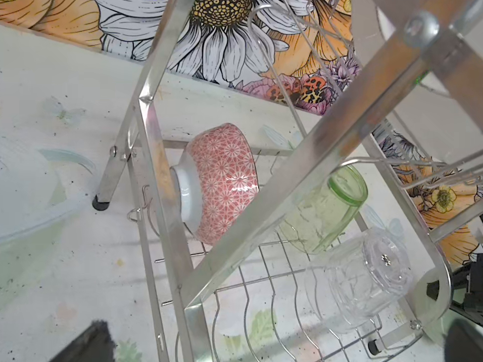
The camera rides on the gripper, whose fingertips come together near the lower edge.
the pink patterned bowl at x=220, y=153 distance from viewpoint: 11.6 inches
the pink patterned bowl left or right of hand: Left
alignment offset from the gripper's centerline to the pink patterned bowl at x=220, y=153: 1.9 inches to the left / 1.8 inches down
